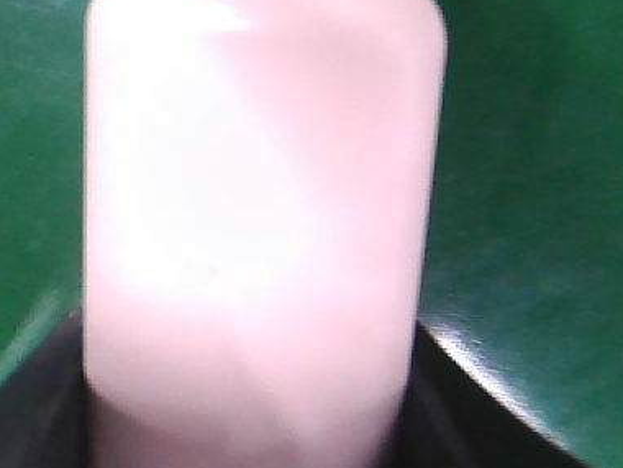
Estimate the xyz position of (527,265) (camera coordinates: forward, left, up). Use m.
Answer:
(0.208, -0.053, -0.007)

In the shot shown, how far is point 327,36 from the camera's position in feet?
0.307

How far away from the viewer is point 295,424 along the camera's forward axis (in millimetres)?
104

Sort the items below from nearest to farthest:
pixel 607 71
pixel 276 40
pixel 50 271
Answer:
pixel 276 40, pixel 607 71, pixel 50 271

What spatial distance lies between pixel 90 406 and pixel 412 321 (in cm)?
4.4

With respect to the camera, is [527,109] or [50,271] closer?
[527,109]

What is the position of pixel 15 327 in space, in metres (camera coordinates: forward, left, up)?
(0.221, 0.082, -0.026)

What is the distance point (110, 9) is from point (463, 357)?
0.496 feet

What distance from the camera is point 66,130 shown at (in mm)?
196

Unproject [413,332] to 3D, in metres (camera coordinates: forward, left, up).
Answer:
(0.116, -0.014, -0.014)

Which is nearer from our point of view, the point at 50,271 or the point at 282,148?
the point at 282,148

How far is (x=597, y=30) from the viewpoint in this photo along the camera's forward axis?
0.183 metres

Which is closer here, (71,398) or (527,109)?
(71,398)

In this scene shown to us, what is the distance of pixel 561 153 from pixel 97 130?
12.6cm

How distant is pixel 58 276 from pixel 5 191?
0.027 metres

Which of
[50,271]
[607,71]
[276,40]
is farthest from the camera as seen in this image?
[50,271]

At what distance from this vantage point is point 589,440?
0.758ft

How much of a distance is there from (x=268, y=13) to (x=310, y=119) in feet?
0.044

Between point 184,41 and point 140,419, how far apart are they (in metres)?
0.048

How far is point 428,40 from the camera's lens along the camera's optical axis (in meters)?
0.099

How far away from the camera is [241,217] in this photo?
98mm

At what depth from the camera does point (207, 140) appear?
9.5 centimetres

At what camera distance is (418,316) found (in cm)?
21.6
